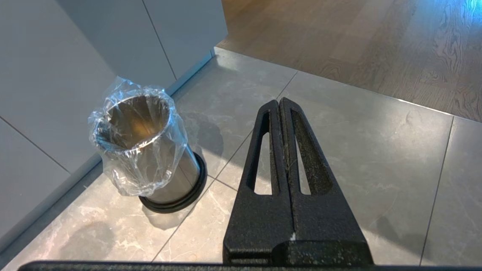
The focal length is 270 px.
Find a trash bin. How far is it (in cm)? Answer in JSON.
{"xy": [146, 148], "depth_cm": 63.0}
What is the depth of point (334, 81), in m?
1.112
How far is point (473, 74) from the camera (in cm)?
105.9
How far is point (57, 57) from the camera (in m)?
0.689
